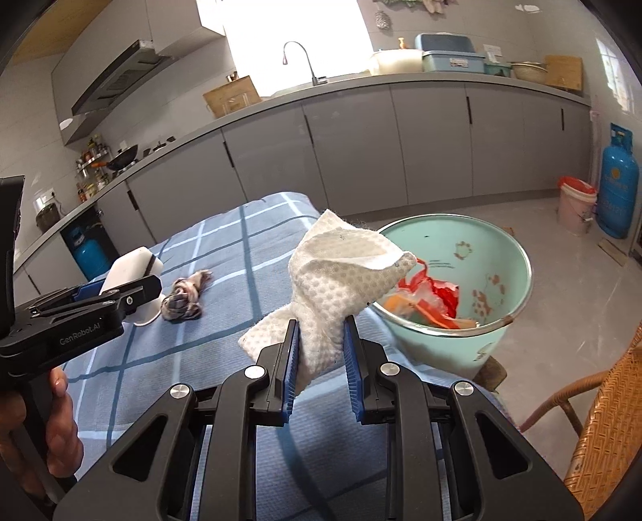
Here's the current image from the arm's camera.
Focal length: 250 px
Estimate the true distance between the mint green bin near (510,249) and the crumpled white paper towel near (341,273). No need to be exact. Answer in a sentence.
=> The distance from the mint green bin near (510,249) to the crumpled white paper towel near (341,273) is 26 cm.
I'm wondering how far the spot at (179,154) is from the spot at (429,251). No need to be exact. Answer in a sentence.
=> From the spot at (429,251) to the spot at (179,154) it is 134 cm.
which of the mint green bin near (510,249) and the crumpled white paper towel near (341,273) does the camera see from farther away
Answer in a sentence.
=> When the mint green bin near (510,249) and the crumpled white paper towel near (341,273) are compared by camera distance, the farther is the mint green bin.
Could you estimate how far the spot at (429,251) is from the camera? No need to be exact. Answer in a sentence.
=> Relative to the camera, the spot at (429,251) sits at a depth of 36 cm.
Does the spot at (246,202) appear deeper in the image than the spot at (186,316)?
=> yep
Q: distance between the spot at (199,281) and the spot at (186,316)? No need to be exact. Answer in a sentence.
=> Taking depth into account, the spot at (199,281) and the spot at (186,316) are 6 cm apart.
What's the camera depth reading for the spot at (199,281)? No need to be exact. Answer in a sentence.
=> The distance between the lens and the spot at (199,281) is 32 cm.
